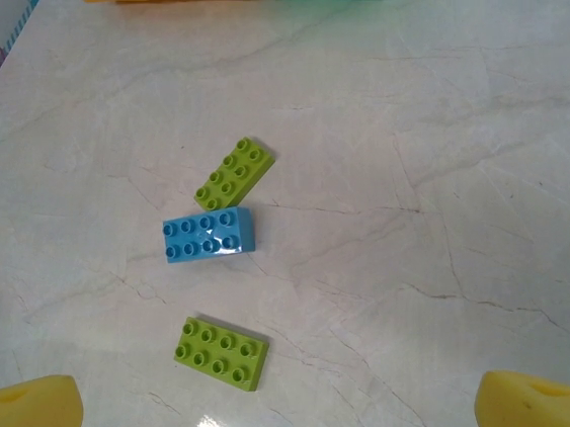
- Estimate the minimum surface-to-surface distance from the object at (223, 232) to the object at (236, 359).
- 4.0 centimetres
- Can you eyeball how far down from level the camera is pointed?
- 57 degrees
